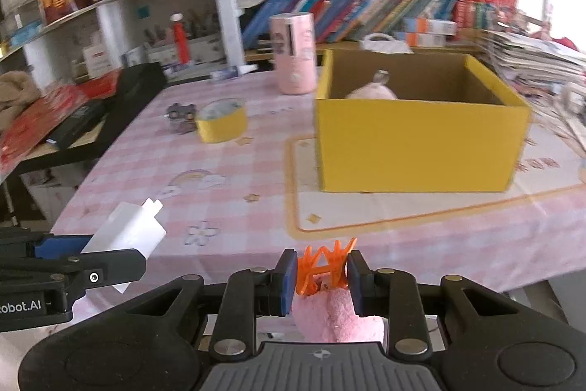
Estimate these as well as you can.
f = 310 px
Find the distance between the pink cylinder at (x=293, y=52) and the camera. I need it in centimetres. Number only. 55.3
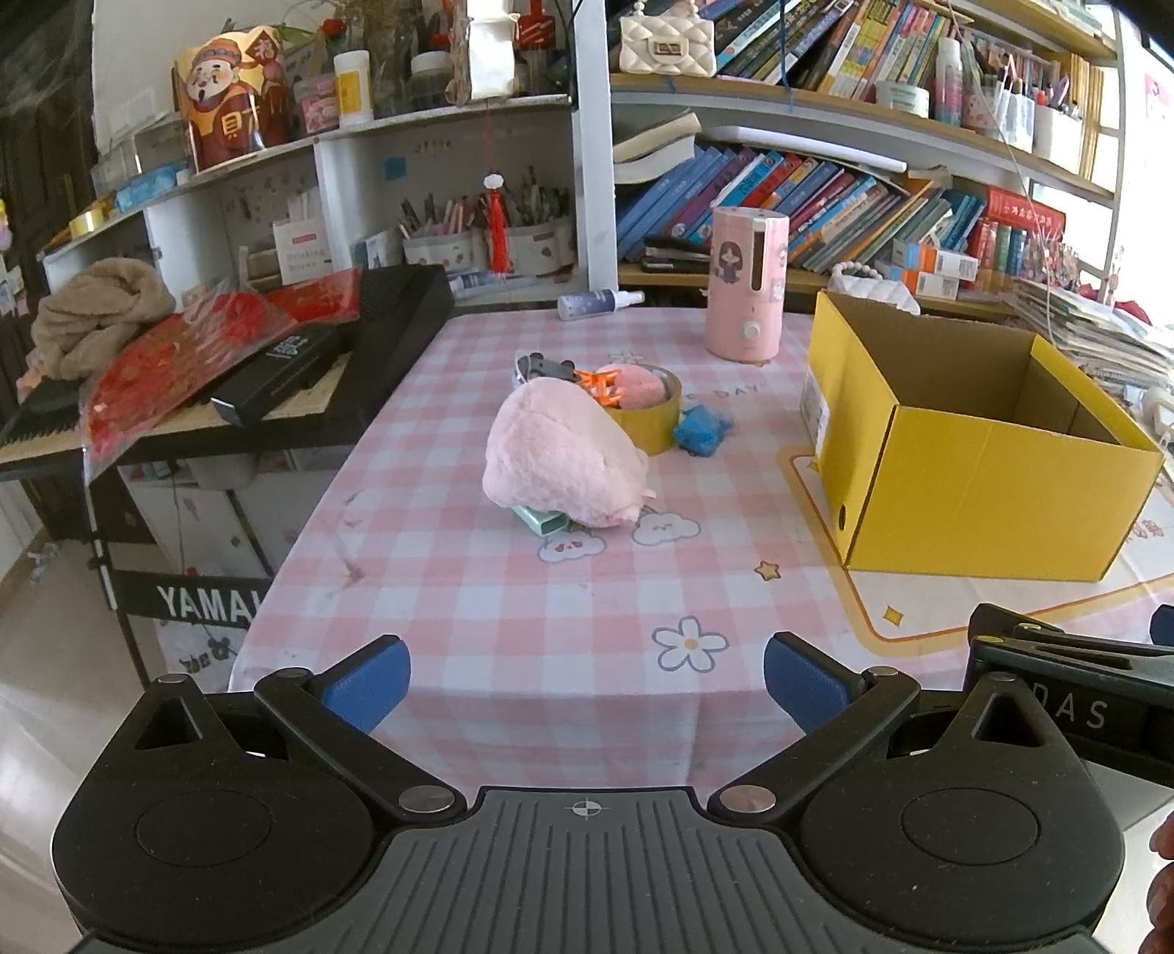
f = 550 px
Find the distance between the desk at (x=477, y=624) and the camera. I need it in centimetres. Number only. 29.9
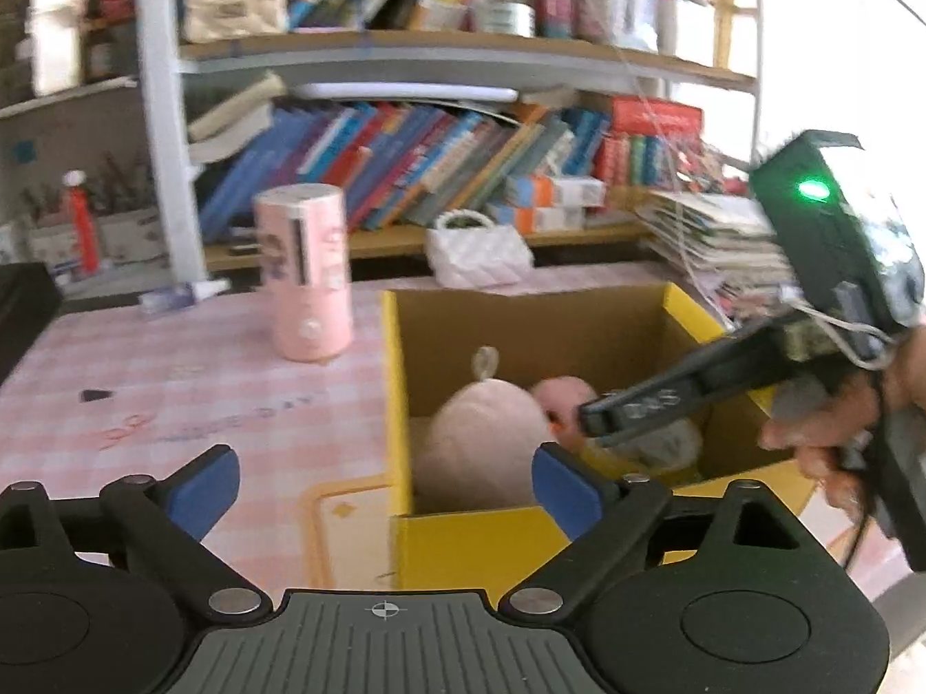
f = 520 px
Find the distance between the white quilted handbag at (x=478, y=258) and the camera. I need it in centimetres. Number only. 63.3
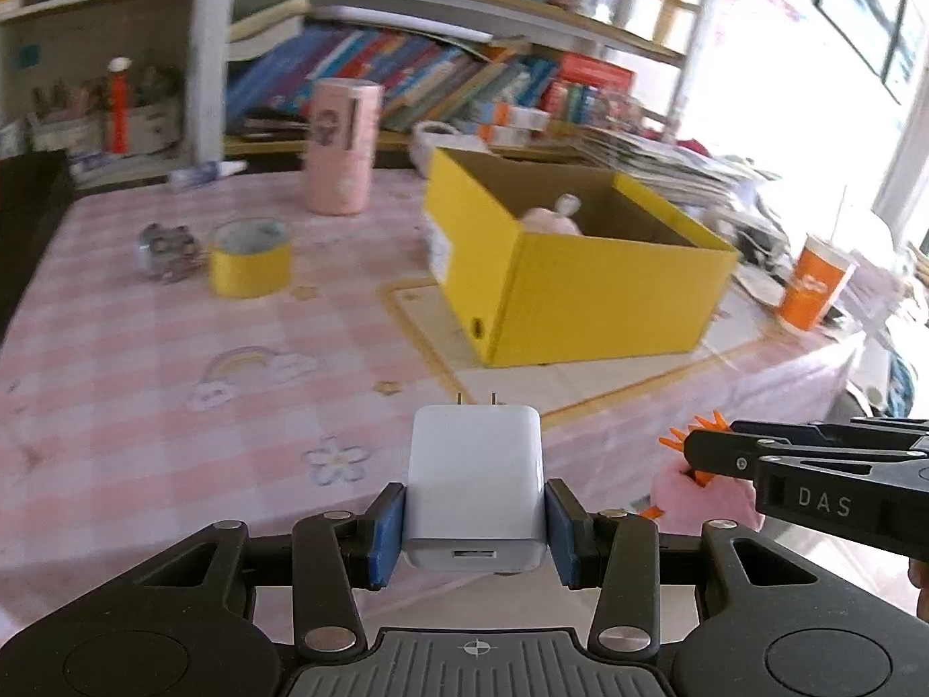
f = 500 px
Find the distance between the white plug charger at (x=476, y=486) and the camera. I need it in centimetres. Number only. 13.5
